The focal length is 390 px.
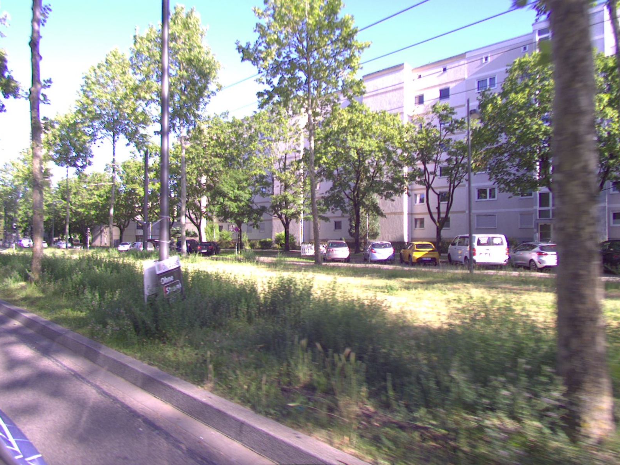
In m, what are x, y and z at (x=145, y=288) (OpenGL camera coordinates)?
(-3.67, -1.20, -8.61)

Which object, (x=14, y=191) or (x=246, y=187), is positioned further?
(x=14, y=191)

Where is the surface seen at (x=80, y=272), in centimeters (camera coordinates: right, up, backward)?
(-597, -101, -1004)

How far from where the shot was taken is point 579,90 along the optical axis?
7.72 ft

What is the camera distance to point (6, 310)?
7.64 metres

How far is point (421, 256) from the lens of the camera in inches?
918

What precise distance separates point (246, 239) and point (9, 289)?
4586 cm

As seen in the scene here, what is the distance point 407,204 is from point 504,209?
32.4ft

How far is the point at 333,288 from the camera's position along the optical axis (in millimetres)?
10128

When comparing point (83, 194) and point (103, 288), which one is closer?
point (103, 288)

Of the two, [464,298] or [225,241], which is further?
[225,241]

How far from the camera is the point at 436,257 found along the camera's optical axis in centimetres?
2328

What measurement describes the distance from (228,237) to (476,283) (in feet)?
166

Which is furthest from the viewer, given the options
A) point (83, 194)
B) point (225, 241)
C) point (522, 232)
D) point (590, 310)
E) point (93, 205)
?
point (83, 194)

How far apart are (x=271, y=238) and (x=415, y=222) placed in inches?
906

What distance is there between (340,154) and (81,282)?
3002 centimetres

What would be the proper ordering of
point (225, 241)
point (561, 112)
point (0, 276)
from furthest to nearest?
point (225, 241)
point (0, 276)
point (561, 112)

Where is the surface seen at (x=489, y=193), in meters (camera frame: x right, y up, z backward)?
(18.20, 3.78, -39.15)

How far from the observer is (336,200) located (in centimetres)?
3375

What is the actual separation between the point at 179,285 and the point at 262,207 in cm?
2890

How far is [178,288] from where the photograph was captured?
28.6 feet

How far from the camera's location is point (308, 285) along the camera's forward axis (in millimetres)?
10513

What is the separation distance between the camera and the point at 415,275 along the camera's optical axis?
1268 cm
